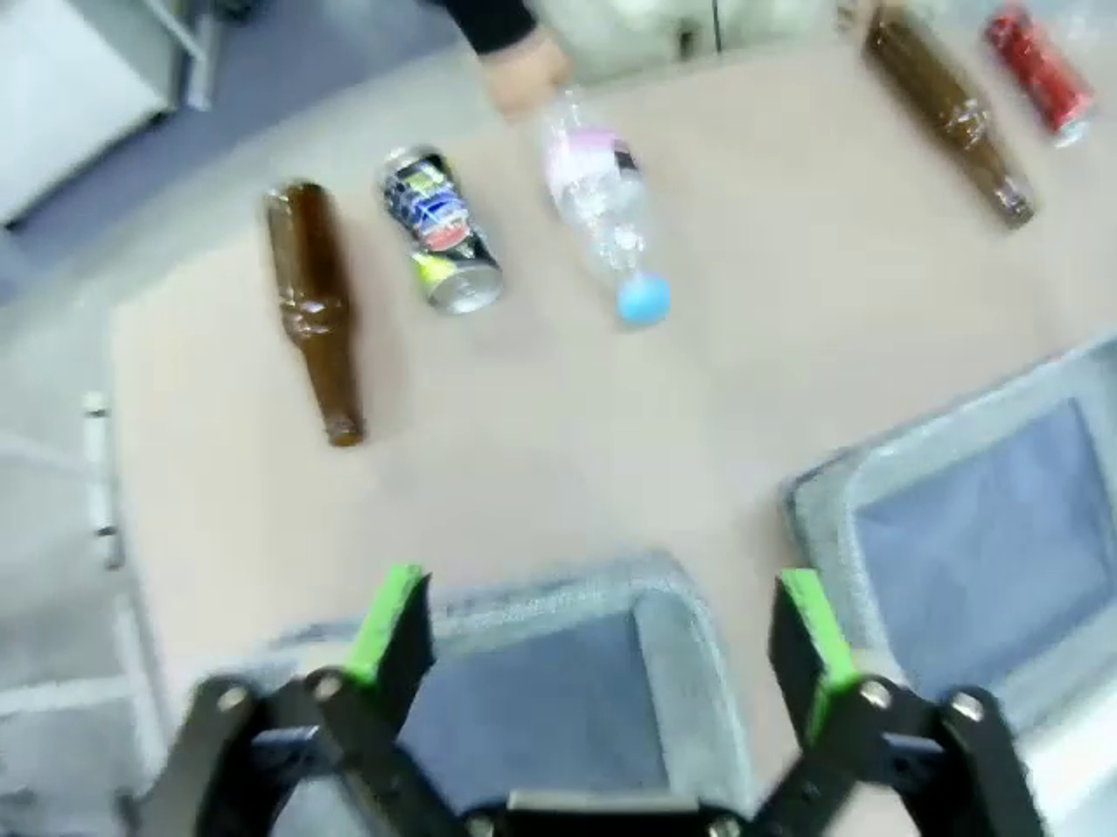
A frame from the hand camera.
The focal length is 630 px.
Q1. Would you say the can near x=451, y=257 is wider than 0.018 meters? Format: JSON
A1. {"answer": true}

Q2. How far would I have to move to get from the plastic bottle near x=596, y=182 to the brown bottle near x=316, y=314 in a straight line, in meters? Roughly is fine. Format: JSON
A2. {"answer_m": 0.20}

